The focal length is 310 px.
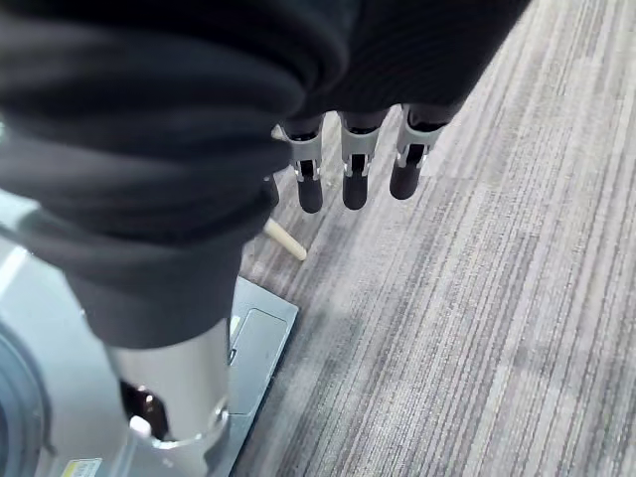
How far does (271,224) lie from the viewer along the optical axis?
1.806 ft

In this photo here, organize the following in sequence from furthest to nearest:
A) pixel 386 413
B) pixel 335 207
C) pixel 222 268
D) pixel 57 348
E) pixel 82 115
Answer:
pixel 335 207 → pixel 386 413 → pixel 57 348 → pixel 222 268 → pixel 82 115

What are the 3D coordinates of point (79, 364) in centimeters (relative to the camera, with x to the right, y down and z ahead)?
(-19.7, 9.7, 27.6)

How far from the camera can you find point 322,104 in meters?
0.09

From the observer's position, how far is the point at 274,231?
554mm

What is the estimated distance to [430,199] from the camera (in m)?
0.51

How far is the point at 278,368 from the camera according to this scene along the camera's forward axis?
1.668 ft

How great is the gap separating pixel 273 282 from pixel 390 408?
0.30 metres

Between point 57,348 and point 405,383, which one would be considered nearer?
point 57,348

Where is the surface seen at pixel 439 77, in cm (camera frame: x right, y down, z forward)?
(3.3, -4.2, 7.6)

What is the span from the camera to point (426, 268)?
0.46 meters

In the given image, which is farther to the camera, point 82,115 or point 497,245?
point 497,245

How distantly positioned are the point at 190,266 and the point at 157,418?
0.161 ft

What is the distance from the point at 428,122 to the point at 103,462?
15.46 inches

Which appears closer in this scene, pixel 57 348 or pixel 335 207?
pixel 57 348

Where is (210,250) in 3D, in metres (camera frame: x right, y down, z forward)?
(-0.018, -0.001, 0.062)

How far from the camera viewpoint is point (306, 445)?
436 millimetres

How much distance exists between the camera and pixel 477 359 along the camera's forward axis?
1.254ft

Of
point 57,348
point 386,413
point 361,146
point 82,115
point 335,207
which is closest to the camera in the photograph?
point 82,115

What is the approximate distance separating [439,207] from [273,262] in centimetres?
31.8

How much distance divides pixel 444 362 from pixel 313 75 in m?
0.42

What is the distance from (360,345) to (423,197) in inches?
10.34

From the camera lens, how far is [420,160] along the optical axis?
148 mm
